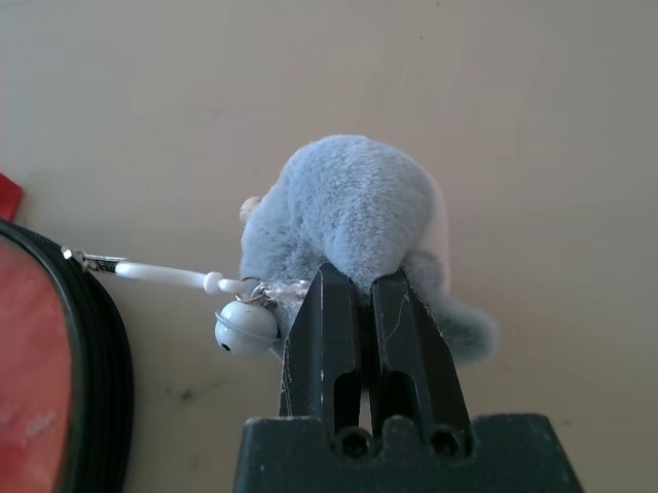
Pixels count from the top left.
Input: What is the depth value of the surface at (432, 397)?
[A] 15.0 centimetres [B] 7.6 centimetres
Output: [B] 7.6 centimetres
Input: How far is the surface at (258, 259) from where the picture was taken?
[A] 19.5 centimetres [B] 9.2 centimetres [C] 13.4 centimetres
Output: [C] 13.4 centimetres
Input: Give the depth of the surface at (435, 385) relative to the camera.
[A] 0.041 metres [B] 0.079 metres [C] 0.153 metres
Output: [B] 0.079 metres
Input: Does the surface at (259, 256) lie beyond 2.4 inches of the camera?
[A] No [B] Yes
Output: [B] Yes
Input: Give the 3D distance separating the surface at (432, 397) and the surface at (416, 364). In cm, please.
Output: 0.8 centimetres
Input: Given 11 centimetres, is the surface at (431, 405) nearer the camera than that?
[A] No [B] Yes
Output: [B] Yes
